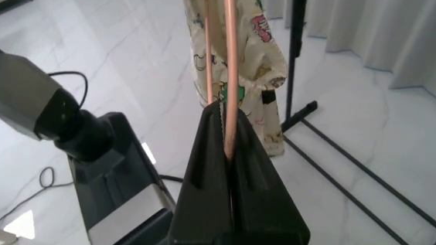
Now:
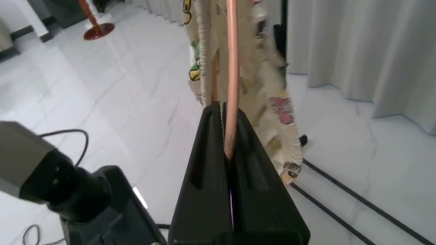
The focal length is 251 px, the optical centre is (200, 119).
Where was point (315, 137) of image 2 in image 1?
[325, 103]
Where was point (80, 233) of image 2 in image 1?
[85, 171]
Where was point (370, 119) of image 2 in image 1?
[387, 89]
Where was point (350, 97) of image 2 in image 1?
[369, 66]
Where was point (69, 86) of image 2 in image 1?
[81, 37]
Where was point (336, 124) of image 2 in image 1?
[350, 92]
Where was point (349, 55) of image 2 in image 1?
[376, 19]
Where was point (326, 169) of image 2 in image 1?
[332, 136]
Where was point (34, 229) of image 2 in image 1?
[49, 170]
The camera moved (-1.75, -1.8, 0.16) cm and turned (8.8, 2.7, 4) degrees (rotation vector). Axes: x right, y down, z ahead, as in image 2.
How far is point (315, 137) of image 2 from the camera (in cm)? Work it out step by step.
Same point in image 1: (325, 103)
Lens distortion: small
Without the rotation = (325, 103) rotated by (-8.8, -2.7, -4) degrees = (310, 133)
Disparity in x = 310 - 315 = -5 px, too small to triangulate
Estimated depth ≈ 133.0 cm
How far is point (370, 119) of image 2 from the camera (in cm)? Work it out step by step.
Same point in image 1: (387, 89)
Lens distortion: small
Without the rotation = (387, 89) rotated by (-8.8, -2.7, -4) degrees = (366, 116)
Disparity in x = 366 - 370 = -4 px, too small to triangulate
Estimated depth ≈ 131.9 cm
